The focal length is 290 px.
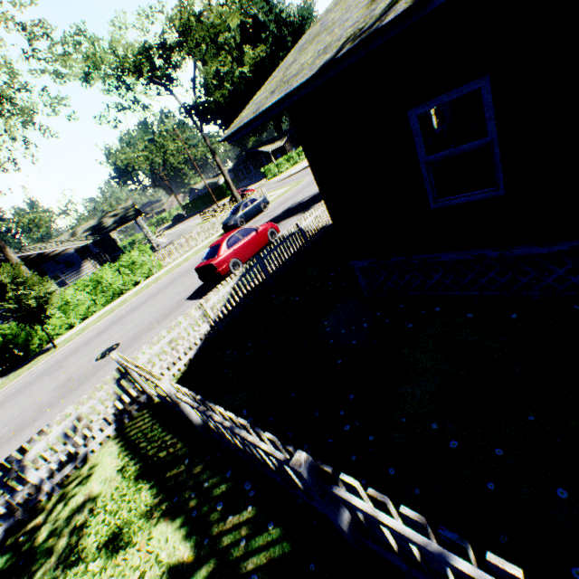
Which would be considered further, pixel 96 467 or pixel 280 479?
pixel 96 467

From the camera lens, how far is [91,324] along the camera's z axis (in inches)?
701

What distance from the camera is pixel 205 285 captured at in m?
14.4

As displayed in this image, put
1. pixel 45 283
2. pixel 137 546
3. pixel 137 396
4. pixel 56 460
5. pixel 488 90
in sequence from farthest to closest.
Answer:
pixel 45 283 > pixel 137 396 > pixel 56 460 > pixel 137 546 > pixel 488 90

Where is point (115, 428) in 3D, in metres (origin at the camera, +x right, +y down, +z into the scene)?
(-4.25, 3.39, 7.07)

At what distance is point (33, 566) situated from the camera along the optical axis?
4.86 m

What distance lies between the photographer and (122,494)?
17.3 feet

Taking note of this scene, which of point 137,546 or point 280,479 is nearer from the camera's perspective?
point 280,479

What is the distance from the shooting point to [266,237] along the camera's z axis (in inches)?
572

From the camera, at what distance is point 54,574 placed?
4.56 metres

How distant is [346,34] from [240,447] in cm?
589

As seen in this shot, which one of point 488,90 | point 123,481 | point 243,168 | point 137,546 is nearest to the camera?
point 488,90

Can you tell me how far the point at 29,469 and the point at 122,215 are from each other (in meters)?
37.2

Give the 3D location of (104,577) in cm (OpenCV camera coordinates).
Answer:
(-266, 414, 416)

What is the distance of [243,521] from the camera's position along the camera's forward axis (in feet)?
13.0

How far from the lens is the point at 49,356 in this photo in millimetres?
15703

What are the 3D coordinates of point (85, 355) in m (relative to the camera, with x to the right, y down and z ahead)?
(-9.47, 3.05, 13.45)

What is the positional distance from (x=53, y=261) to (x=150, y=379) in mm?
27052

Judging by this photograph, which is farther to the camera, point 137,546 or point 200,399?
point 137,546

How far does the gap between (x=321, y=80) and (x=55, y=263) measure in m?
30.2

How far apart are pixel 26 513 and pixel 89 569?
8.97 ft

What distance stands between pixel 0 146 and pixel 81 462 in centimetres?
2352

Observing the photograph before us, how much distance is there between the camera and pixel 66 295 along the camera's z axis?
19297 millimetres
